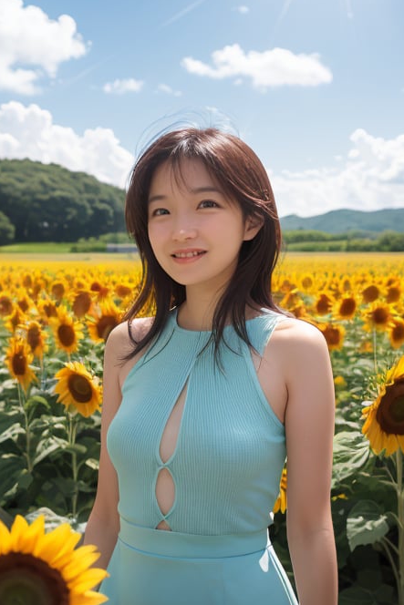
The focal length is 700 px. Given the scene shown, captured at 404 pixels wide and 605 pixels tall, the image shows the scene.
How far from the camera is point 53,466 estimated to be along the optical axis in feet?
11.4

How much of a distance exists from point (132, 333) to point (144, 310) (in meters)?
0.15

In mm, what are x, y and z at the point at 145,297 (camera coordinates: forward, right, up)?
(2008, -162, 15)

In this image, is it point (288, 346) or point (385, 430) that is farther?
point (385, 430)

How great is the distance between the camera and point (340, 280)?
564cm

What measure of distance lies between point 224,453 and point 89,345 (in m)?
2.93

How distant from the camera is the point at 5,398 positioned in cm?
417

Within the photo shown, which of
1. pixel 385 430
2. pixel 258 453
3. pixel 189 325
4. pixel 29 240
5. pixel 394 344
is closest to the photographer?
pixel 258 453

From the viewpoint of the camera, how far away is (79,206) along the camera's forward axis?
11994 millimetres

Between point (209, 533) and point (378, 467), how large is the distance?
5.22ft

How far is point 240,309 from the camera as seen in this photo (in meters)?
1.76

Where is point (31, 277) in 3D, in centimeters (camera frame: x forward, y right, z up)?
(561, -137, 20)

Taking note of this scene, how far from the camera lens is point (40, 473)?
3.50m

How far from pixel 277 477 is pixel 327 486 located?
0.12 m

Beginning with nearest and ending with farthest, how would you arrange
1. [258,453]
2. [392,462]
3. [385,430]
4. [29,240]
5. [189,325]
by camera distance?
[258,453]
[189,325]
[385,430]
[392,462]
[29,240]

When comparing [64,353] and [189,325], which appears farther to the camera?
[64,353]

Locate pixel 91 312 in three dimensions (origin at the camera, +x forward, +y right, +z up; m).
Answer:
(3.81, -0.60, -0.05)

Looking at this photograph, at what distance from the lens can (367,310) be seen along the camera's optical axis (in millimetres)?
4213

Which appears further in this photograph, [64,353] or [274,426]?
[64,353]

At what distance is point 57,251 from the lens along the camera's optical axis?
8962mm

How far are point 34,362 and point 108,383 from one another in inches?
84.8

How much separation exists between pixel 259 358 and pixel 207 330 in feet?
0.67

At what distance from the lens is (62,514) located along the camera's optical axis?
312cm
